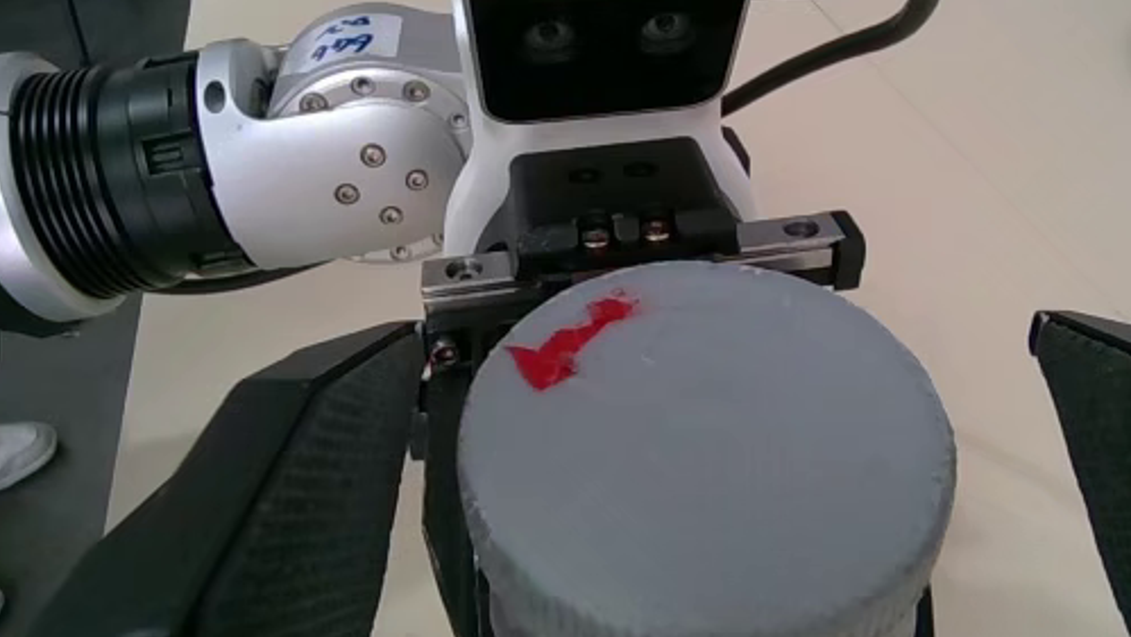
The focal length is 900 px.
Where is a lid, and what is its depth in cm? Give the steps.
Position in the image: (710, 456)
Edge pixels: (463, 478), (955, 478)
Size in the image = 955 − 463 = 492 px
Physical size ≈ 4.4 cm
Distance = focal length × physical size / size in the image = 900 × 4.4 / 492 = 8.0 cm
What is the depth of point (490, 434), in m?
0.08
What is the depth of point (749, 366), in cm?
8.6
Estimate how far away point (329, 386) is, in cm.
7.7
